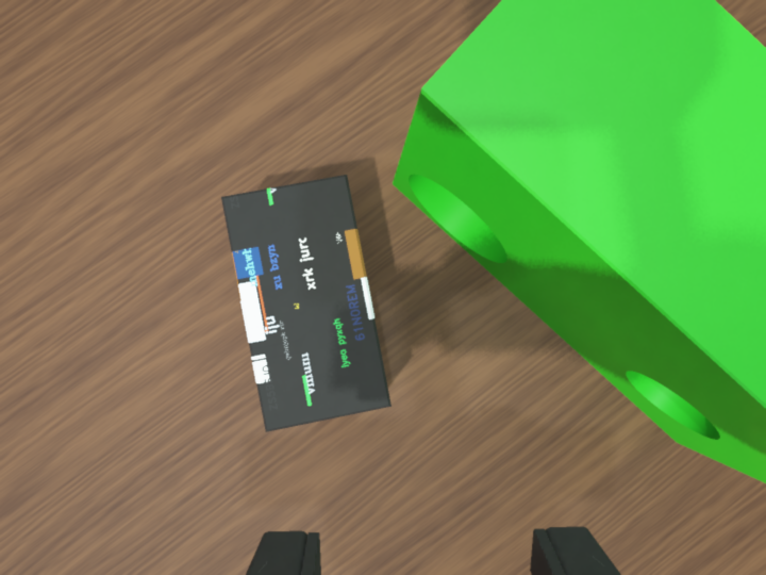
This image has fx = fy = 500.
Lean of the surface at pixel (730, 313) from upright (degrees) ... 90
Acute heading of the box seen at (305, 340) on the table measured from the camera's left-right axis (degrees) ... 79
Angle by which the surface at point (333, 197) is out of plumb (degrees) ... 90
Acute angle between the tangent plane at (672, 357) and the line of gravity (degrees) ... 0
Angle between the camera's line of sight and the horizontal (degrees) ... 87
